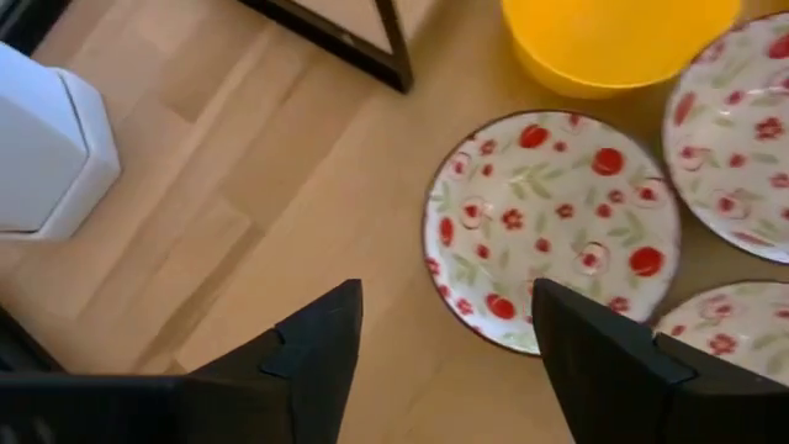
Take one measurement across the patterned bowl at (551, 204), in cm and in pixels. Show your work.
True span ≈ 14.7 cm
Opposite edges: (427, 264), (668, 189)
Span in the image = √((668 - 427)² + (264 - 189)²) = 252 px
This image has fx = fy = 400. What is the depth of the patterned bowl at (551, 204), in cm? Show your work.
Distance = focal length × true span / span in the image = 400 × 14.7 / 252 = 23.3 cm
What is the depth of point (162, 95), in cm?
29.0
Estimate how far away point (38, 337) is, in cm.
29.1
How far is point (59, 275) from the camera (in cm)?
29.3
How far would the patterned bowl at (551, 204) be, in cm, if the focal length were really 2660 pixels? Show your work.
Distance = focal length × true span / span in the image = 2660 × 14.7 / 252 = 155.2 cm
